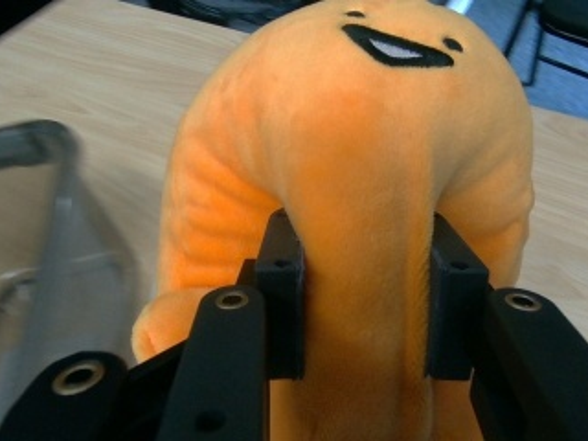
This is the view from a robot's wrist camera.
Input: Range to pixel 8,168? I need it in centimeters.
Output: 27.1 centimeters.
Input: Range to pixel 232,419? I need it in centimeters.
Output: 4.8 centimeters.
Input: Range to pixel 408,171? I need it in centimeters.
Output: 8.0 centimeters.
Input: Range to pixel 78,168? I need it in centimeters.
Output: 22.9 centimeters.
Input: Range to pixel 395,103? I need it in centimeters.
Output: 7.9 centimeters.
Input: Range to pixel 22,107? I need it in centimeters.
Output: 47.4 centimeters.
